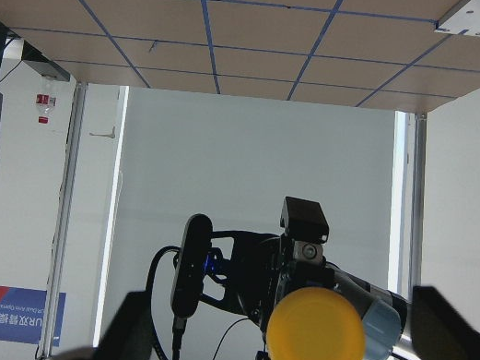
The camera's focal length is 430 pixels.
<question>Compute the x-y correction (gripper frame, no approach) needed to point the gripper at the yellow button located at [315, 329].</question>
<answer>right: 1.9 cm, down: 2.8 cm</answer>
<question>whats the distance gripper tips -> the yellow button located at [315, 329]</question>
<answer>~4.3 cm</answer>
